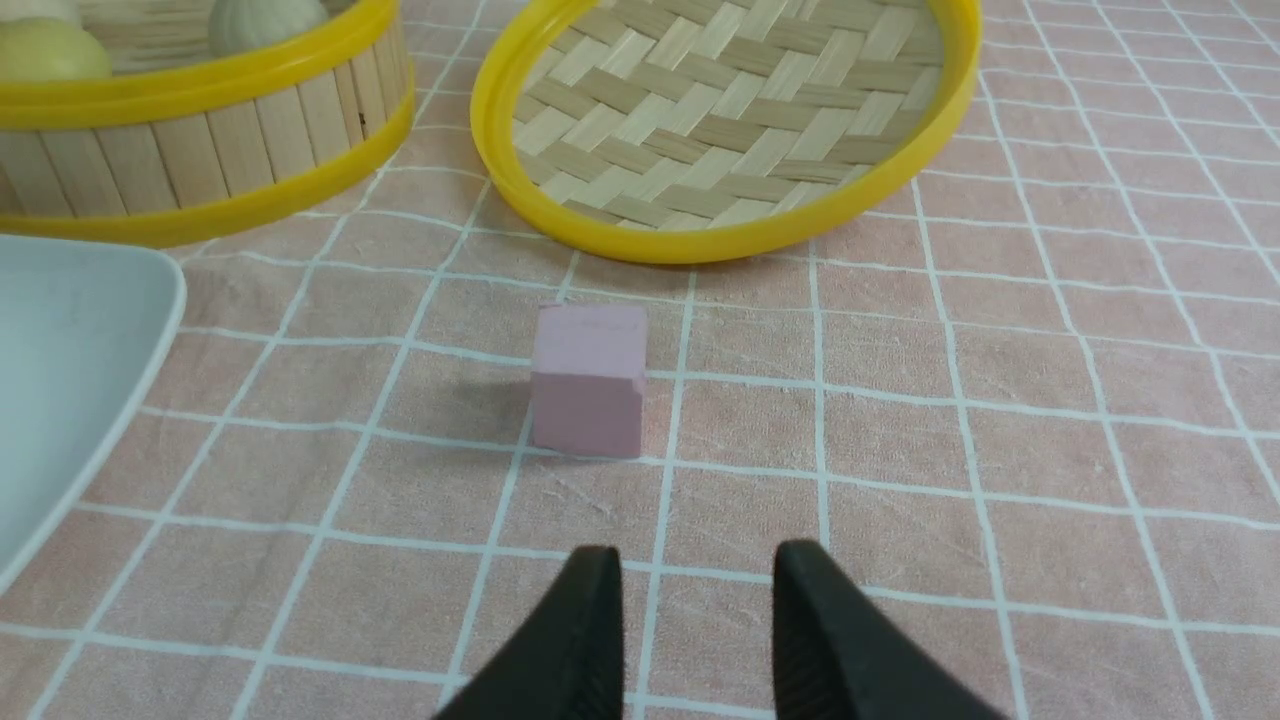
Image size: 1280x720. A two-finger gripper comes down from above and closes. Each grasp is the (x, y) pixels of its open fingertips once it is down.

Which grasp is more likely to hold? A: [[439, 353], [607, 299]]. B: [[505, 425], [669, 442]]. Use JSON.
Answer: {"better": "B", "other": "misses"}

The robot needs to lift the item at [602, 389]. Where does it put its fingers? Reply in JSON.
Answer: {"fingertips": [[505, 399], [677, 404]]}

